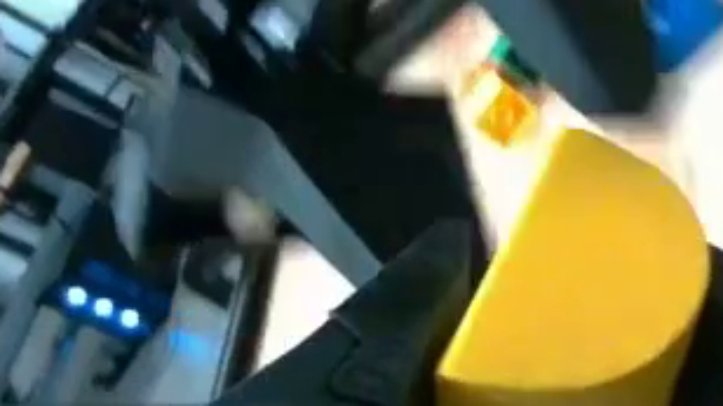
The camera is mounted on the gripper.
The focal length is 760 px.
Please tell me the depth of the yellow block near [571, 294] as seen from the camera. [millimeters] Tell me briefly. The range from the camera to the yellow block near [571, 294] is 76 mm.
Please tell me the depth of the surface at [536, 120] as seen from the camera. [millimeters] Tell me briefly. The range from the camera to the surface at [536, 120] is 429 mm.
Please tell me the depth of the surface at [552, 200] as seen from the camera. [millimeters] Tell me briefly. The range from the camera to the surface at [552, 200] is 85 mm.
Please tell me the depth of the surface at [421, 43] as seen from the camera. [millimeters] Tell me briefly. The range from the camera to the surface at [421, 43] is 621 mm.
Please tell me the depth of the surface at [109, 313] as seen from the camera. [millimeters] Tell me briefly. The range from the camera to the surface at [109, 313] is 3833 mm.
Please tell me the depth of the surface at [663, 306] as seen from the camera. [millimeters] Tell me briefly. The range from the camera to the surface at [663, 306] is 75 mm.
